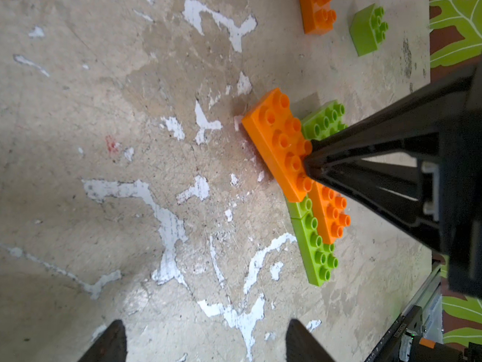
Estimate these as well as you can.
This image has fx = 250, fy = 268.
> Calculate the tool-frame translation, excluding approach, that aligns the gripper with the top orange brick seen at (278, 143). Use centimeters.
4.3 centimeters right and 4.7 centimeters up
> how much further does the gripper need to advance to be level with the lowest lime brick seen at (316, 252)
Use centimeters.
9.4 centimeters
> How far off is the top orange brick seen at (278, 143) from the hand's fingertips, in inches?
4.1 inches
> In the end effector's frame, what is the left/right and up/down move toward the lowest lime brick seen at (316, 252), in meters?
0.087 meters right and 0.039 meters down
